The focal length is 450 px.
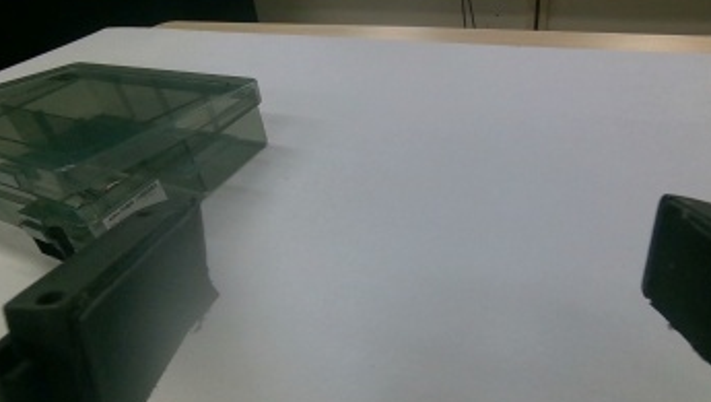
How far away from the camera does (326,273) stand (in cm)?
21.0

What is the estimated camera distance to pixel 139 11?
1.084 meters

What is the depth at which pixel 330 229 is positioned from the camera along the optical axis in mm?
234

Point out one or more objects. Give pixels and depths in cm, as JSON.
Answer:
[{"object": "box", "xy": [79, 130], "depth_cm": 31.1}]

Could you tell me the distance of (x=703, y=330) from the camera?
6.7cm

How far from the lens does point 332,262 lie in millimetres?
215

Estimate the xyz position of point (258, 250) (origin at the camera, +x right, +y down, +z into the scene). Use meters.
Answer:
(-0.048, 0.025, 0.231)

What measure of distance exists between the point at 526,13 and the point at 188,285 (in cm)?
158.9

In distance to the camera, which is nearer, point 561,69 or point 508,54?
point 561,69

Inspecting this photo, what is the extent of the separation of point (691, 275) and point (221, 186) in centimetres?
25.6

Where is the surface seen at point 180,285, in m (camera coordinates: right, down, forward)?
(-0.032, 0.015, 0.084)

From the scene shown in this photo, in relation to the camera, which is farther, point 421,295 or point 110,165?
point 110,165

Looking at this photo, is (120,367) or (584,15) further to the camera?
(584,15)

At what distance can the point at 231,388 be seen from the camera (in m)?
0.172

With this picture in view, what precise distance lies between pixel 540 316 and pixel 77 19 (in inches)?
43.72

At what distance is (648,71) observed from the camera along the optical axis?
0.312 m

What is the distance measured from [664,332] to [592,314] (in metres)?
0.024

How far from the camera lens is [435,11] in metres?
1.514
